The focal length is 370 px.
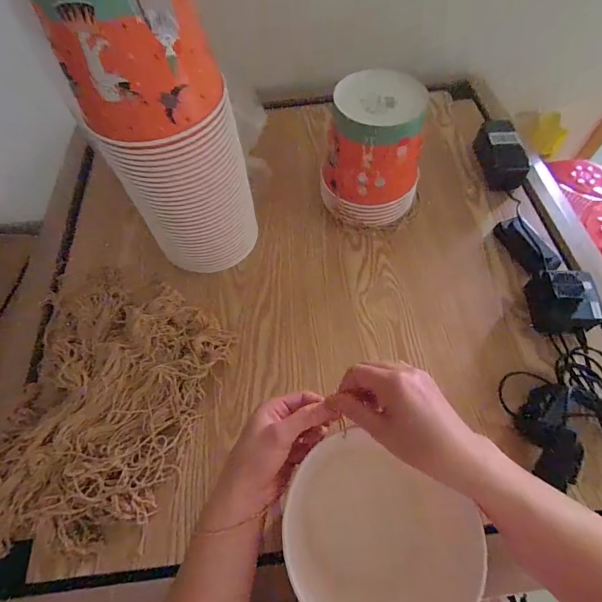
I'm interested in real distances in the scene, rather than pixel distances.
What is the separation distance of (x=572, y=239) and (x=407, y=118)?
14.25 inches

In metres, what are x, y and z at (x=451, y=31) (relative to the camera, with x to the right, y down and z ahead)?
(0.518, -0.925, 1.267)

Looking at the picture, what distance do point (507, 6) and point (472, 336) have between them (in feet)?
4.068

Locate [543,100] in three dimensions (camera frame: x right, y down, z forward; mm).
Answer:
(823, -680, 1249)

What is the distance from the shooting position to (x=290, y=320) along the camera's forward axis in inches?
21.69

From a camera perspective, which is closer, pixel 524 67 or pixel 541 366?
pixel 541 366

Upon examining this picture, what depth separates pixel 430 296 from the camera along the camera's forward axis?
562 mm

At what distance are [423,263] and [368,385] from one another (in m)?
0.348

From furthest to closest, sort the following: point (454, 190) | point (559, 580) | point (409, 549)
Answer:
1. point (454, 190)
2. point (409, 549)
3. point (559, 580)

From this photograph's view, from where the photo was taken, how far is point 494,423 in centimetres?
46.5

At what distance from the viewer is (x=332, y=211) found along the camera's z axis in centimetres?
64.4

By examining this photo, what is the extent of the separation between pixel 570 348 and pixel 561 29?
1174mm

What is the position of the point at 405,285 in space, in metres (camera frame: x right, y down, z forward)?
(0.162, -0.023, 0.573)

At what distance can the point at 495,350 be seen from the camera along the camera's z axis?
1.695 ft

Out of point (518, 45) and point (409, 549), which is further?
point (518, 45)

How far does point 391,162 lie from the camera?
1.757ft

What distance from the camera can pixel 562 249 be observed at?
0.611 meters

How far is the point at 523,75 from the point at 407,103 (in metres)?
1.067

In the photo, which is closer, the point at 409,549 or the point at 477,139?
the point at 409,549

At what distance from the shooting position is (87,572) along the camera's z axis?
1.330 feet

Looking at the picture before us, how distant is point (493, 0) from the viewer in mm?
1176

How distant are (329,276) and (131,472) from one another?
37.6cm

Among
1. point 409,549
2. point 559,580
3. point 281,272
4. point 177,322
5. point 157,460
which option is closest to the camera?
point 559,580
